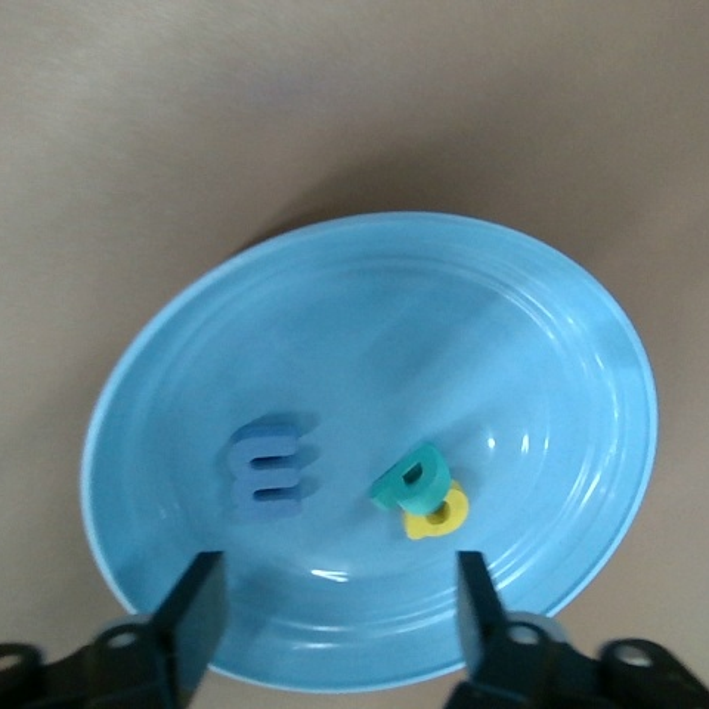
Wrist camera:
Operator: how much do i slide the jaws over and up or down so they're lined up on the blue plate at pixel x=380, y=333
In mm, please. Just the number. Positive means right and up.
Robot: [+11, +69]
Operator: How much further along its pointing direction must the tool tip go to reach the level of the blue plate at pixel x=380, y=333, in mm? Just the number.
Robot: 35
